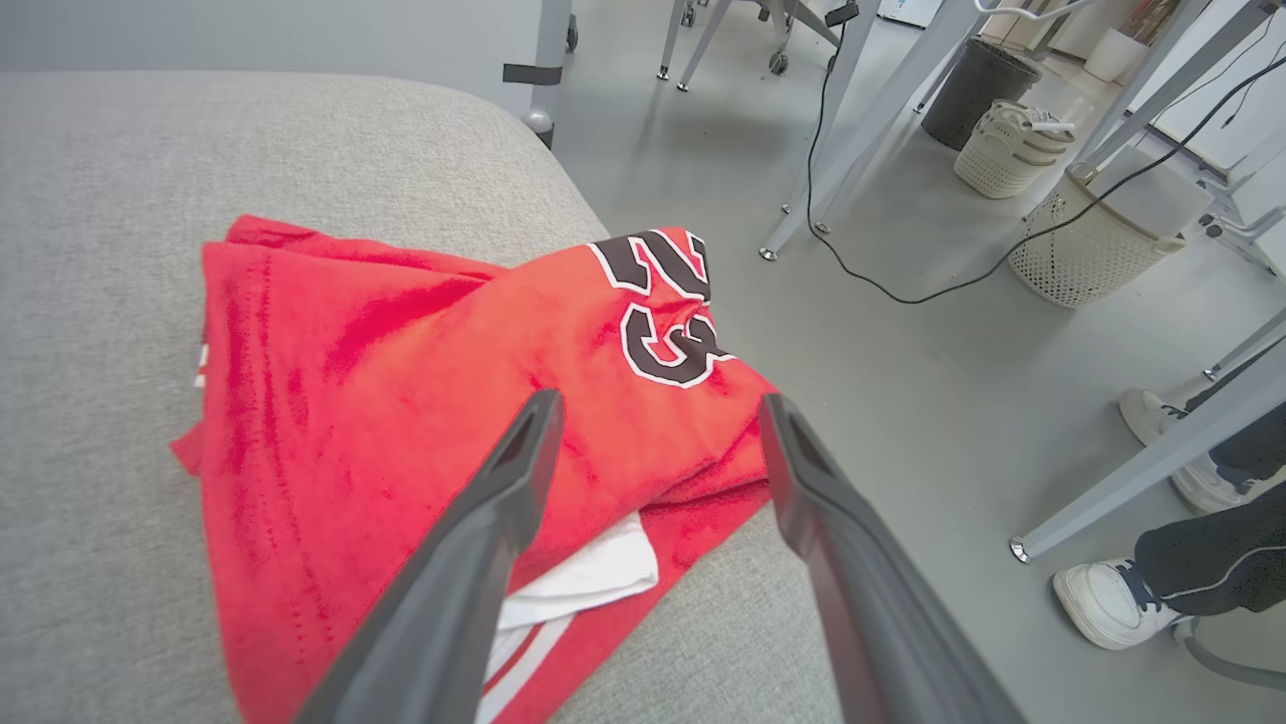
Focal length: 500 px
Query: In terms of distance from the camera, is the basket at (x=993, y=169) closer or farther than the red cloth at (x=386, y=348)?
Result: farther
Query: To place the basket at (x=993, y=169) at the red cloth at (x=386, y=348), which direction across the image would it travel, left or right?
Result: left
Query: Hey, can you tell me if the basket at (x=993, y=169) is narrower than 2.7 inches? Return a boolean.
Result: false
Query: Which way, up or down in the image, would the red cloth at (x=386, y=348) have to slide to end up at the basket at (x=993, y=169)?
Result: up
